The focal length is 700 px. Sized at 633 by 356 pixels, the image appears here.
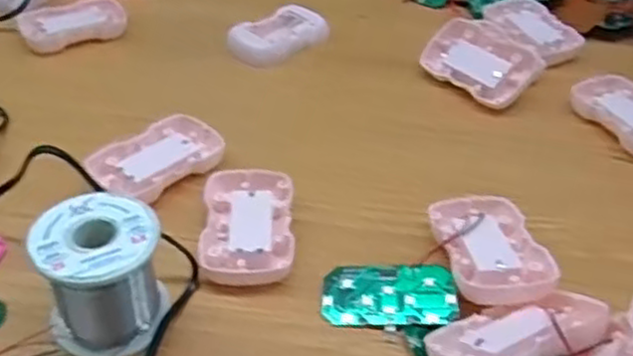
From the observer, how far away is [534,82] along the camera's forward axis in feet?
1.868

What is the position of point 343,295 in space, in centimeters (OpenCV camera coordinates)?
(1.5, 6.7, 39.7)

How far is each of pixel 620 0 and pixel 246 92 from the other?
1.215 ft

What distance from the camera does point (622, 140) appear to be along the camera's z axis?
0.519 m

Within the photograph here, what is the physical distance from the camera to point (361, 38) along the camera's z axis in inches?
24.47

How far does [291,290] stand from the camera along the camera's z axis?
1.317ft

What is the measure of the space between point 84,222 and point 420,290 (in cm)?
18.6

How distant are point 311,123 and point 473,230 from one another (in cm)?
17.1

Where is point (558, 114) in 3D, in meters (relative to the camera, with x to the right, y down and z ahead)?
(0.186, -0.049, 0.542)

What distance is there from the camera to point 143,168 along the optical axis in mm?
460

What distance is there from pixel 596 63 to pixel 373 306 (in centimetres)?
32.6

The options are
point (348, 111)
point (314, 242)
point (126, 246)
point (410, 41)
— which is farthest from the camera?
point (410, 41)

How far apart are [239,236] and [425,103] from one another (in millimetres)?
217

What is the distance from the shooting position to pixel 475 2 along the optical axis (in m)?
0.669

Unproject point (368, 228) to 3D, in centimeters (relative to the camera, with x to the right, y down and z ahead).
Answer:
(3.3, 3.2, 44.0)

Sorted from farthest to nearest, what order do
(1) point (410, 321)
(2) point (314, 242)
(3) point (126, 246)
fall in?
(2) point (314, 242)
(1) point (410, 321)
(3) point (126, 246)

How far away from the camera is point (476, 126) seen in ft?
1.776

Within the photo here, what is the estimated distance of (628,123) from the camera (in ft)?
1.716

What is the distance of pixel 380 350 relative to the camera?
37.4cm

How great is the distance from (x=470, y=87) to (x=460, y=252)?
7.76 inches

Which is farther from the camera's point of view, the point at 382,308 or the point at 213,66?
the point at 213,66

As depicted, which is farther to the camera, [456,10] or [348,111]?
[456,10]

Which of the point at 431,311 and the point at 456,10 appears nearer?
the point at 431,311
